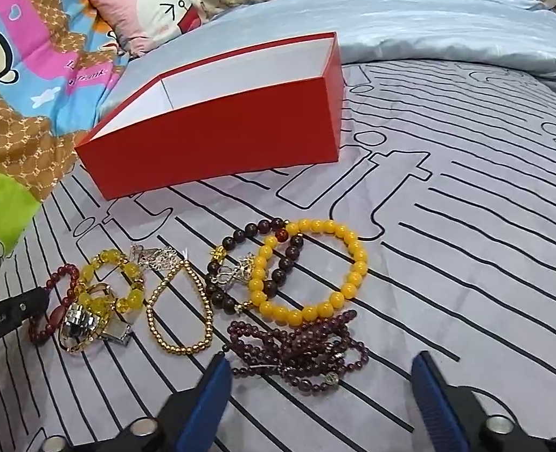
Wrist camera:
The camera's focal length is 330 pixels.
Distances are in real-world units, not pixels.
Quick check: how far is the point at x=454, y=174 from the point at x=348, y=90? The distance is about 18 cm.
Find the distance between the point at x=342, y=423 and the camera. It's roughly 11 cm from the lens.
depth of the point at x=441, y=389 It's 8 cm away.
Work out how far the point at x=342, y=423 is from the point at x=406, y=74. It comes to 38 cm.
From the camera's viewpoint, is the point at x=321, y=28 closer in than the point at x=348, y=90? True or false? False.
please estimate depth for the point at x=454, y=174 I'd estimate 20 cm.
In this photo, does the point at x=439, y=390 lie less than 5 cm from the point the shot was taken from? True or false? False.
